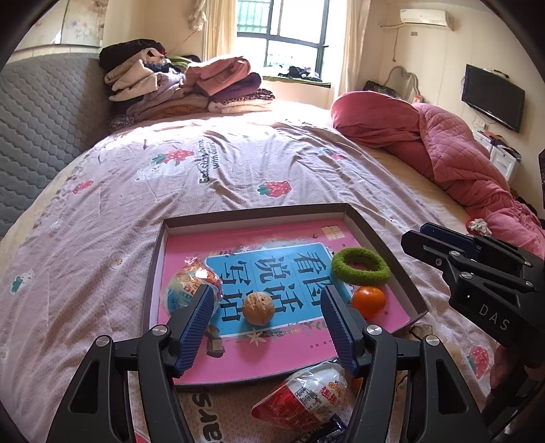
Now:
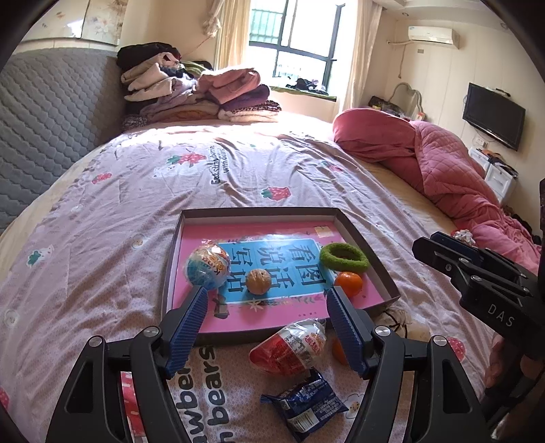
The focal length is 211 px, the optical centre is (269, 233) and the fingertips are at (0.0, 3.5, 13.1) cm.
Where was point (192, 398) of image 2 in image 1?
out of view
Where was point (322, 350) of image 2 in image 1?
[343, 398]
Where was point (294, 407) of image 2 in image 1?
out of view
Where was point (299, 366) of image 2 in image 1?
[315, 421]
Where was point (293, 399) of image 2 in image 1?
out of view
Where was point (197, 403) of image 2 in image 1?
out of view
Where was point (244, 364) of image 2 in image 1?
[247, 413]
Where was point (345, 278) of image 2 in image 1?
[365, 295]
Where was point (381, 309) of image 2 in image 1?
[407, 328]
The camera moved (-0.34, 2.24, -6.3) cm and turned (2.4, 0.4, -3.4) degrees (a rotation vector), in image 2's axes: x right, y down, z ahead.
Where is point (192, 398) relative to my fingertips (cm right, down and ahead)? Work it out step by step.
Same point in image 1: out of view, so can't triangulate
Depth by eye ~ 14.9 cm
Right of the camera ~ -7.5 cm
Down from the camera ~ 16.1 cm
From the fingertips = (right, down, depth) - fingertips = (-7.5, 16.1, 14.9) - (0.0, 3.5, 13.1) = (-7.5, 12.6, 1.8) cm
Between the fingers? no
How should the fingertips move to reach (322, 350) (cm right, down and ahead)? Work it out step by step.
Same point in image 1: (343, 398)
Lens distortion: too large to triangulate
Depth by eye ~ 17.5 cm
Right of the camera ~ 5.1 cm
Down from the camera ~ 11.1 cm
From the fingertips = (right, down, depth) - fingertips = (5.1, 11.1, 17.5) - (0.0, 3.5, 13.1) = (5.1, 7.6, 4.4) cm
Between the fingers? no
